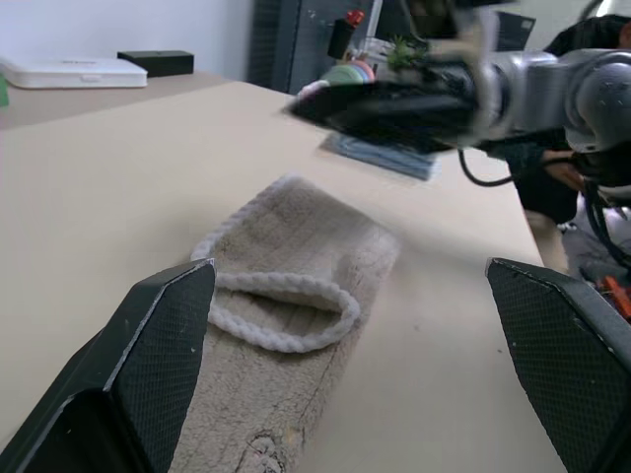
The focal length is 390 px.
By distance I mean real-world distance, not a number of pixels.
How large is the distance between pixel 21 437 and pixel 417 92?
23.2 cm

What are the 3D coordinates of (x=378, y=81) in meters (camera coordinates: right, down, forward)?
(0.038, -0.096, 0.237)

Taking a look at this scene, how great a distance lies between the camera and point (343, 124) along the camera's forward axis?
0.220 metres

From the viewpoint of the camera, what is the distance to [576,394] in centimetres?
6.7

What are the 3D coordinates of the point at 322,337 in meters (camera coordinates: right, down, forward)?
(0.004, 0.057, 0.223)

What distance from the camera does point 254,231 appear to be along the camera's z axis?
0.284 m

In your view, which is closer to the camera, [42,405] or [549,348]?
[42,405]

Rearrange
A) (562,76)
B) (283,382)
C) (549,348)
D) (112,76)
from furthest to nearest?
(112,76)
(562,76)
(283,382)
(549,348)

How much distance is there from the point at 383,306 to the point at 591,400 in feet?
0.699

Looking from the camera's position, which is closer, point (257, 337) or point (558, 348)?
point (558, 348)

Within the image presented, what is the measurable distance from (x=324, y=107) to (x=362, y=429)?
173 mm

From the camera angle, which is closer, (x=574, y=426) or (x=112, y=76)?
(x=574, y=426)

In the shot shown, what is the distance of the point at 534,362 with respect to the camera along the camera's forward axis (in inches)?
3.13

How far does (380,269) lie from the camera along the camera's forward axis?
31.0 cm

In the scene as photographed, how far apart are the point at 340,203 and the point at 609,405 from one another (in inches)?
11.53

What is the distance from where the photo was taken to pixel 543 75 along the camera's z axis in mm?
263

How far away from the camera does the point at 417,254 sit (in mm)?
348

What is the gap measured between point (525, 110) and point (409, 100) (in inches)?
4.14

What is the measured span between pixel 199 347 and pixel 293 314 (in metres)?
0.147

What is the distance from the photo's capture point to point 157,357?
0.223 feet

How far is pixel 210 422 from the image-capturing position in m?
0.172

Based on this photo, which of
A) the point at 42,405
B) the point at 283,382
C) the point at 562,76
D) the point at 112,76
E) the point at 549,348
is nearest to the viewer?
the point at 42,405

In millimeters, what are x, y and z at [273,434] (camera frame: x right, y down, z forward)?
(-19, 89, 176)
